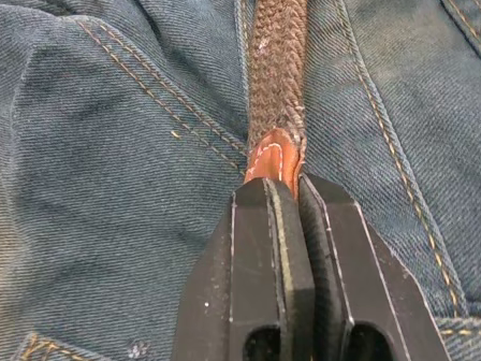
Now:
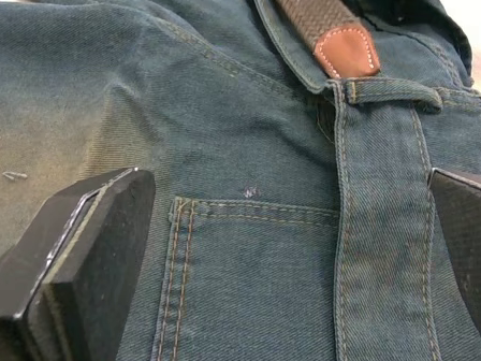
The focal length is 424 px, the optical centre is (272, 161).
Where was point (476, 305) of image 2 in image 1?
on the gripper
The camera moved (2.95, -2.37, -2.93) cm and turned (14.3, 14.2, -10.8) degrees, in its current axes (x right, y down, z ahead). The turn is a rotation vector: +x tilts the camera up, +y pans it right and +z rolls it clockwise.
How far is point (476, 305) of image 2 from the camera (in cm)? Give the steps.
Match in image 1: it moves with the camera, so can't triangulate
Depth ≈ 8.3 cm
